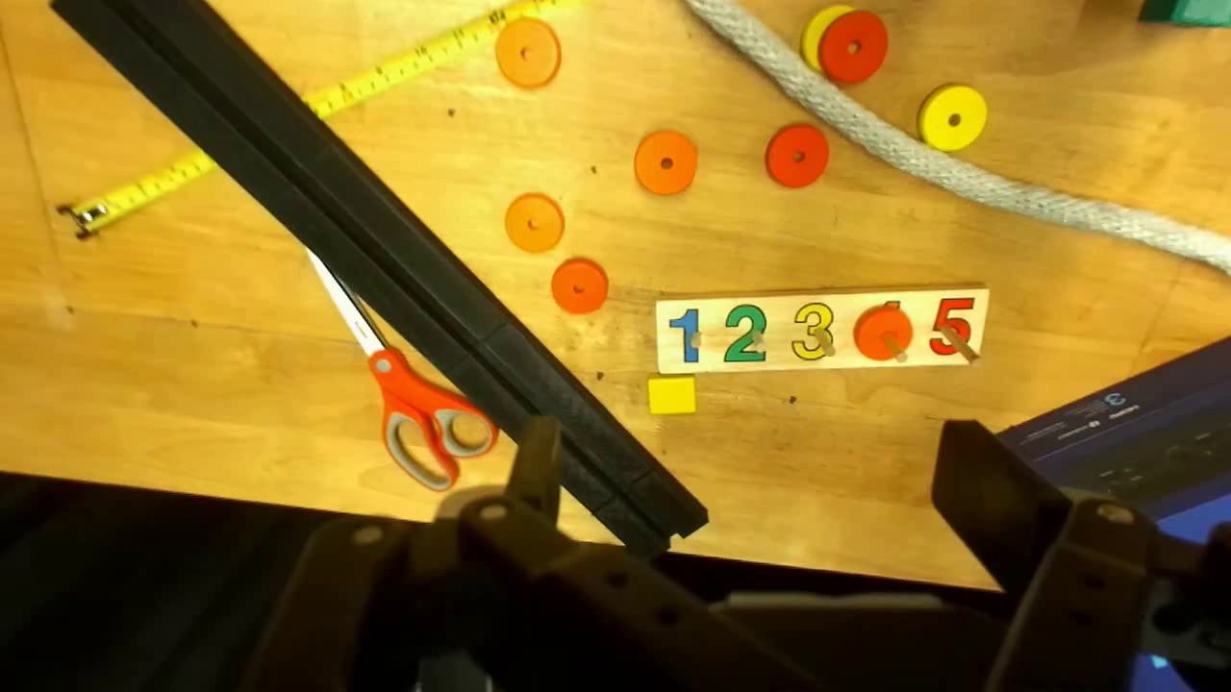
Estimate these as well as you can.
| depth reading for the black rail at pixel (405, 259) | 17.9 in. |
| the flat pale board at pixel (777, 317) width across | 2.1 in. |
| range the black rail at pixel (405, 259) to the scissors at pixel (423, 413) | 4.5 in. |
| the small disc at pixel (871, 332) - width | 1.5 in. |
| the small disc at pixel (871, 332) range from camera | 18.2 in. |
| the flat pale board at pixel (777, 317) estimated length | 8.4 in. |
